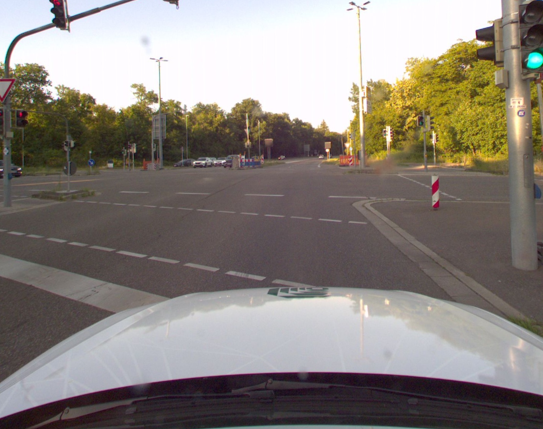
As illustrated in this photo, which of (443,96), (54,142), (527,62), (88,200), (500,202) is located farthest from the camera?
(54,142)

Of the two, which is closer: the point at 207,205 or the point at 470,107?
the point at 207,205

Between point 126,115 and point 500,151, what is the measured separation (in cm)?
6587

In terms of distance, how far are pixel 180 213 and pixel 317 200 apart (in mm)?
3891

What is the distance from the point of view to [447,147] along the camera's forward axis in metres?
42.7

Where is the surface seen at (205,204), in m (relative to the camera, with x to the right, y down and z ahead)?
(-1.91, -0.33, 11.12)

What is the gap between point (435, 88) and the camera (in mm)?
46565

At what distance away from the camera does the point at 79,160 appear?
62704 millimetres

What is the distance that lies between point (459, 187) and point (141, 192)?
12266 millimetres

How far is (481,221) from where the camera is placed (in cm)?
728

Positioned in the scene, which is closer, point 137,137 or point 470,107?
point 470,107

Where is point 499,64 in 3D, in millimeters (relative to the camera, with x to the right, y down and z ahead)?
(3055, -1956, 4548)

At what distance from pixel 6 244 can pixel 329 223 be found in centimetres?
582

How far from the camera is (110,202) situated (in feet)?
41.1

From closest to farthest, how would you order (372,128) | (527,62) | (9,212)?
(527,62), (9,212), (372,128)

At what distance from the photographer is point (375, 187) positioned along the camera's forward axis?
13.7 metres

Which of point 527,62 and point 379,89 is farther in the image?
point 379,89

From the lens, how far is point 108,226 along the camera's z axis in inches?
325

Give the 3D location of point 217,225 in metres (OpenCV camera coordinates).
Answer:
(-1.10, 0.19, 7.93)

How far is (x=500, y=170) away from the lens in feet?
55.4

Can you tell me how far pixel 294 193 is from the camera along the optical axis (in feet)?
42.6

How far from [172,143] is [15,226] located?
7217 cm

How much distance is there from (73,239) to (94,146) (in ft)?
210
